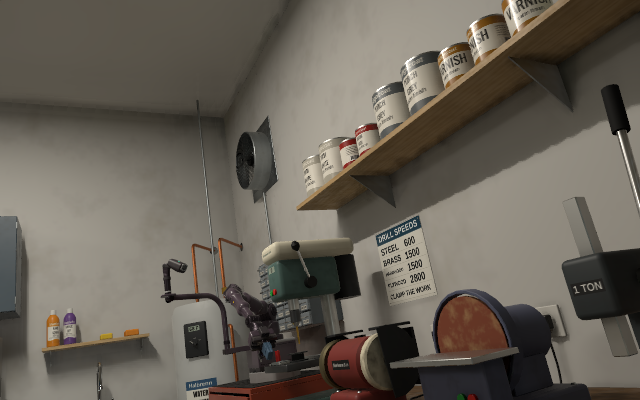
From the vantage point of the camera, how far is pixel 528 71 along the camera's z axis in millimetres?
1185

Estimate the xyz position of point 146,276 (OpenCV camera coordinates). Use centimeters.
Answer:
(-121.9, 53.8, 327.7)

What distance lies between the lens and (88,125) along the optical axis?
344.4 cm

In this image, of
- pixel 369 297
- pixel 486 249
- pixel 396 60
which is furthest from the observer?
pixel 369 297

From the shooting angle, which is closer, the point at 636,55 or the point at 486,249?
the point at 636,55

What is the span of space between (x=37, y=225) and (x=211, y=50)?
1.630 metres

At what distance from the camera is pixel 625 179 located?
110.6 cm

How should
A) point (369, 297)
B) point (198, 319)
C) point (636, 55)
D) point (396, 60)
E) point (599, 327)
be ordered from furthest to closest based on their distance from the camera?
point (198, 319), point (369, 297), point (396, 60), point (599, 327), point (636, 55)

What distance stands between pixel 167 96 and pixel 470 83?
277.4 centimetres

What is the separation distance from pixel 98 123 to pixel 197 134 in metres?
0.732

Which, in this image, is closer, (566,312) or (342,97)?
(566,312)

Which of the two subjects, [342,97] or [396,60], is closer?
[396,60]

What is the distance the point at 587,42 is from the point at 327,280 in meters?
1.159

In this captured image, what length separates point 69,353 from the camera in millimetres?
2925

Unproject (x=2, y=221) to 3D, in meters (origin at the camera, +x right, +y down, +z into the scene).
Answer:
(-1.855, 0.126, 2.724)

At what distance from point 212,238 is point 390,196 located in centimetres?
179.8

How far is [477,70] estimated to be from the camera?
121.7 cm

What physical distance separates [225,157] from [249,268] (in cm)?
98.7

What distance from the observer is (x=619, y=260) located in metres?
0.669

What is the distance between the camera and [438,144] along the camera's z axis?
1.664m

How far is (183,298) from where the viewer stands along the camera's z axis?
2125 millimetres

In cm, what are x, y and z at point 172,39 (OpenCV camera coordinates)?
(-92.1, -100.2, 291.1)

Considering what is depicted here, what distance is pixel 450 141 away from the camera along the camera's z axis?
1.612 meters
